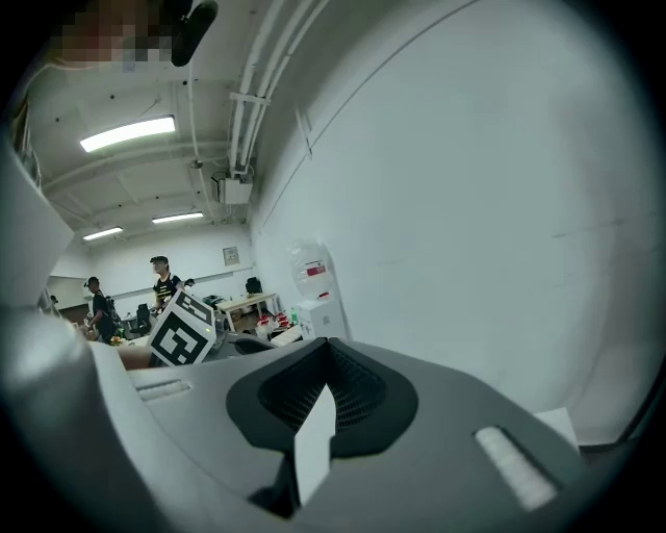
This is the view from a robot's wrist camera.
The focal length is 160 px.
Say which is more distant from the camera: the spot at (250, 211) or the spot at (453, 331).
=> the spot at (250, 211)
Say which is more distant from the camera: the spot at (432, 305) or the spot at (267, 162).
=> the spot at (267, 162)
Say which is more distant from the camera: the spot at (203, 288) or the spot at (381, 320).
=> the spot at (203, 288)
